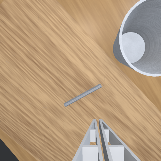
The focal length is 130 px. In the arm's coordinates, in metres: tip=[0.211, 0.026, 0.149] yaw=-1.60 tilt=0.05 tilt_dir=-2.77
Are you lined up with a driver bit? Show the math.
Driver bit: pixel (82, 95)
Where the gripper would land: (92, 98)
Offset right in the picture: about -0.020 m
Offset up in the picture: about 0.008 m
Picture right, in the arm's axes = (cos(yaw), sin(yaw)) = (cos(-1.60), sin(-1.60)) = (-0.029, -1.000)
Picture up, in the arm's axes = (-sin(yaw), cos(yaw)) = (1.000, -0.029)
Move = offset right * picture right + offset up * picture up = -0.020 * (-0.029, -1.000) + 0.008 * (1.000, -0.029) = (0.009, 0.020) m
Goal = tip + move = (0.211, 0.026) + (0.009, 0.020) = (0.220, 0.046) m
Distance to move = sqrt(0.009^2 + 0.020^2) = 0.022 m
Lined up (within 0.02 m)? 0.022 >= 0.02, so no
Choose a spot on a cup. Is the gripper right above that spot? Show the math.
Cup: pixel (156, 37)
Where the gripper would land: (92, 98)
Offset right in the picture: about 0.102 m
Offset up in the picture: about 0.111 m
Picture right, in the arm's axes = (cos(yaw), sin(yaw)) = (cos(-1.60), sin(-1.60)) = (-0.029, -1.000)
Picture up, in the arm's axes = (-sin(yaw), cos(yaw)) = (1.000, -0.029)
Move = offset right * picture right + offset up * picture up = 0.102 * (-0.029, -1.000) + 0.111 * (1.000, -0.029) = (0.108, -0.105) m
Goal = tip + move = (0.211, 0.026) + (0.108, -0.105) = (0.319, -0.079) m
Distance to move = sqrt(0.108^2 + (-0.105)^2) = 0.151 m
Lined up (within 0.02 m)? 0.151 >= 0.02, so no
